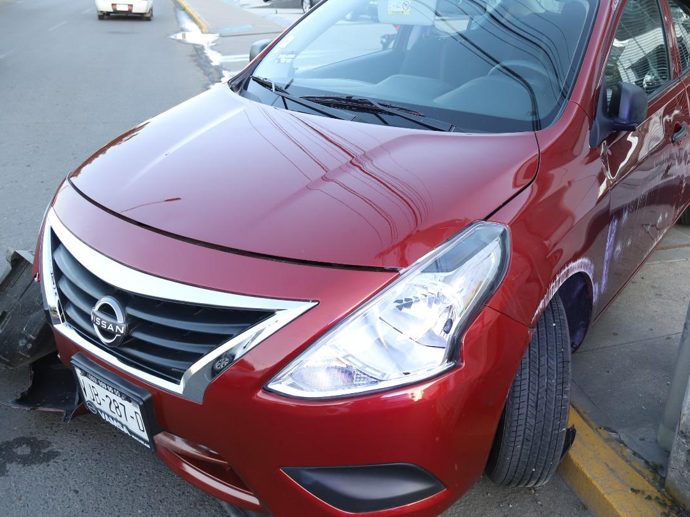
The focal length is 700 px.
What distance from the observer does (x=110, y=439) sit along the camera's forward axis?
8.83ft

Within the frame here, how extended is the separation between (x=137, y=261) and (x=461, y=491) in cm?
109

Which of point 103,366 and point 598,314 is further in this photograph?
point 598,314

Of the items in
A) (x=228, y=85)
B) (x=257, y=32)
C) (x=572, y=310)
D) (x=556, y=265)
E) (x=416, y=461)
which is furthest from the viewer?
(x=257, y=32)

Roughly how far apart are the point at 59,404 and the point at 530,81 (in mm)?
2095

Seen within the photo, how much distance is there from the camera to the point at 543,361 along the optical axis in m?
2.09

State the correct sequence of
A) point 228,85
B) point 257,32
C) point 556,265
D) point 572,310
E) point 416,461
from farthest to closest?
point 257,32, point 228,85, point 572,310, point 556,265, point 416,461

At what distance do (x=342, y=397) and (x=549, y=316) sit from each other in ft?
2.66

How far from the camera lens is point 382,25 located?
3.25 meters

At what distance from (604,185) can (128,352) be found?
5.46 ft

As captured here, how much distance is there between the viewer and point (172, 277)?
186 cm

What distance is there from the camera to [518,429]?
6.74 feet

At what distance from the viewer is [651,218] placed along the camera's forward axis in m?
3.10

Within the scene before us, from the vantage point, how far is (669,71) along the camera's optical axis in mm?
3246

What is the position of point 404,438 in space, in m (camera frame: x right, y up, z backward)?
(0.15, -0.45, -1.72)

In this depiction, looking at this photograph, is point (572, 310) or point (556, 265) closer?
point (556, 265)

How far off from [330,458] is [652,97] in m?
2.17

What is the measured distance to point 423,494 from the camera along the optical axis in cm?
182

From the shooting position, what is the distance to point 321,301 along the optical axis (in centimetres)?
171

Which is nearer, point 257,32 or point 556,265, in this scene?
point 556,265

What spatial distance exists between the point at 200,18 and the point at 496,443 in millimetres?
20674

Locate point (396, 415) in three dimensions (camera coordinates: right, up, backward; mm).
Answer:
(127, -383, -1699)

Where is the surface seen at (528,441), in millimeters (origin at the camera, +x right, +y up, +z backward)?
(558, -557, -2078)
